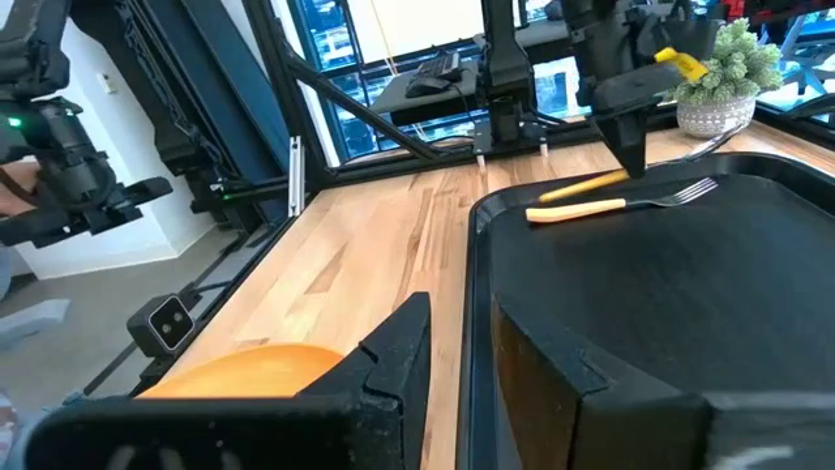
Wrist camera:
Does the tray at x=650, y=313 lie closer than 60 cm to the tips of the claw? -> Yep.
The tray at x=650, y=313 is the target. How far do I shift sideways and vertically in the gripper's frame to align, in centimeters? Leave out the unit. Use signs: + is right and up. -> (17, -12)
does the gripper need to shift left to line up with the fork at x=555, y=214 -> Nope.
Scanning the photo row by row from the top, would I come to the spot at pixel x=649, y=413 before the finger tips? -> Nope.
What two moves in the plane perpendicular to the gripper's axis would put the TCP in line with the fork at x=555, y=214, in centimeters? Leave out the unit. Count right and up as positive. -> (14, -9)
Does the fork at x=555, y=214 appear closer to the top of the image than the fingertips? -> Yep.
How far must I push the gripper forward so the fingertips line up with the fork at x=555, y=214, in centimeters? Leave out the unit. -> 37
